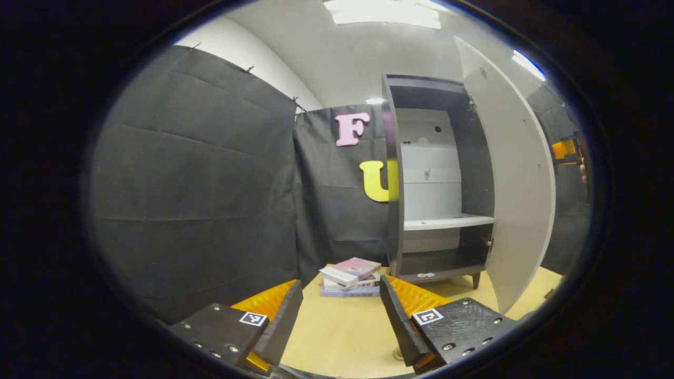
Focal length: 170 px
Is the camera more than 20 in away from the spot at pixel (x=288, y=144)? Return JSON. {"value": true}
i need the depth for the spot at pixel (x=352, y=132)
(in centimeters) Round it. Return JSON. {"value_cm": 129}
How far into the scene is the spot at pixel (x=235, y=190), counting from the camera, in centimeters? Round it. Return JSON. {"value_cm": 76}
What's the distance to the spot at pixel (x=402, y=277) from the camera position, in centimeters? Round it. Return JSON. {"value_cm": 46}
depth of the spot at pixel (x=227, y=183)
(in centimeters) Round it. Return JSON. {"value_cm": 72}
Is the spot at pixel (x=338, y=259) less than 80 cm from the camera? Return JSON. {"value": false}
